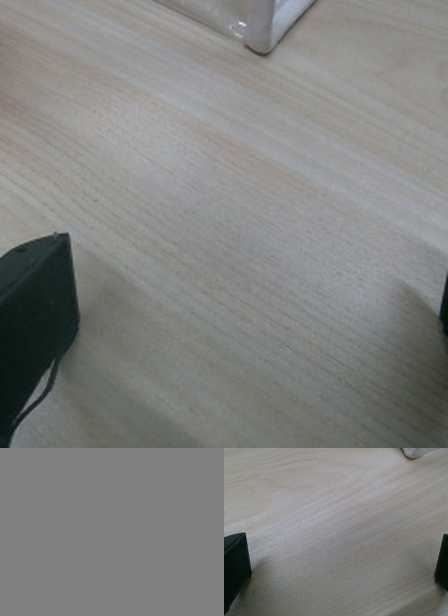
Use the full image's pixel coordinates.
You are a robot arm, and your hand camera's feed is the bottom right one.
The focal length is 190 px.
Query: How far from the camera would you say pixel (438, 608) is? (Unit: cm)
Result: 9.5
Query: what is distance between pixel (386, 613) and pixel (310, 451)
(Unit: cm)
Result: 11.3
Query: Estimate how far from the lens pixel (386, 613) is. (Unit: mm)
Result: 93
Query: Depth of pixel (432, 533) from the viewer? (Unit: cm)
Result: 11.2
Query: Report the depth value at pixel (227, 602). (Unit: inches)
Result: 2.8
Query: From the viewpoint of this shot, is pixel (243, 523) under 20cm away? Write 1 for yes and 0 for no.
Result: 1
